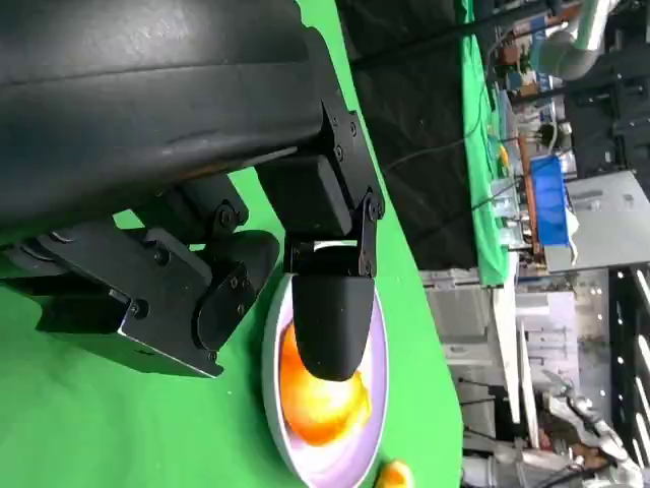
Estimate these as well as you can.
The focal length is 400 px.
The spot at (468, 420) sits 369.2 centimeters from the camera.
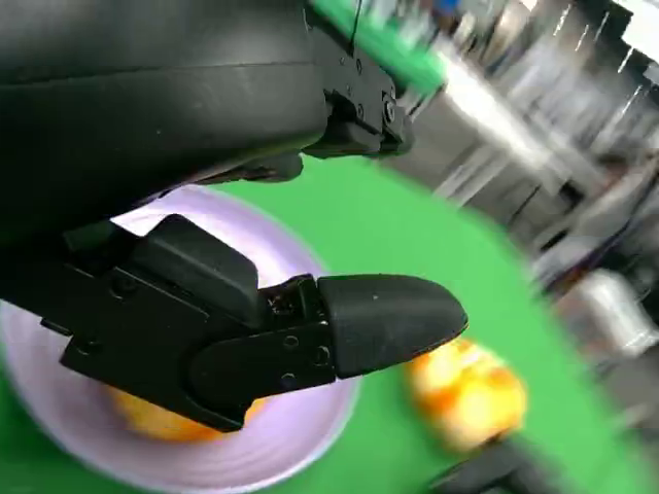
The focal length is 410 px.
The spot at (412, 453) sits 27.7 centimeters from the camera.
